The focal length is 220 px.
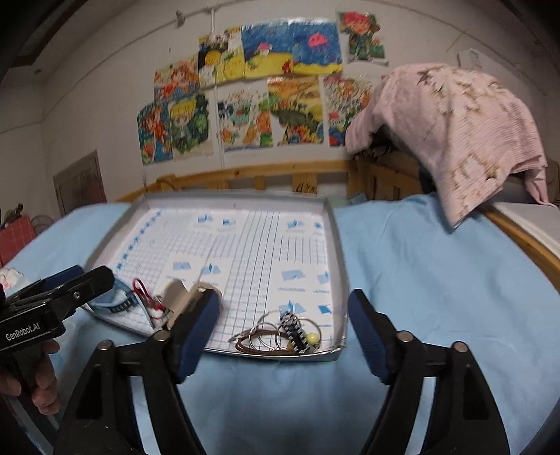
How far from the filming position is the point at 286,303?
0.22 metres

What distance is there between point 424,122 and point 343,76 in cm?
76.6

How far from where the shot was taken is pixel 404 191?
61.5cm

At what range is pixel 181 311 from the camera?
17.8cm

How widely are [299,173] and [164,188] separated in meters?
0.73

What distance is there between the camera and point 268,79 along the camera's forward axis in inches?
33.93

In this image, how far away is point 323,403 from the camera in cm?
12.4

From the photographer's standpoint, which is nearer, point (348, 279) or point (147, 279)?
point (348, 279)

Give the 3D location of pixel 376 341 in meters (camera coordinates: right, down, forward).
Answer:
(0.036, 0.041, 0.070)

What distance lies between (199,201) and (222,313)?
0.22 metres

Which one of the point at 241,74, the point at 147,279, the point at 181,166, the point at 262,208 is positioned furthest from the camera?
the point at 181,166

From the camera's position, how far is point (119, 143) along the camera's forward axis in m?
1.01

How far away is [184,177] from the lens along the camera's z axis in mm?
1070

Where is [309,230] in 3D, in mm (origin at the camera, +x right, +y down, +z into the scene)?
(40, -7, 317)

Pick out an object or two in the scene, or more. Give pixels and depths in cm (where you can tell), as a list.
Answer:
- pink quilt (459, 133)
- light blue sheet (438, 280): 18.0 cm
- yellow bead (312, 338): 17.1 cm
- black-and-white clip (296, 331): 17.9 cm

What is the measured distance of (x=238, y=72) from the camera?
84.5cm

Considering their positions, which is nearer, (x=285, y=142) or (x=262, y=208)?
(x=262, y=208)

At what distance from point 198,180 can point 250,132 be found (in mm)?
370
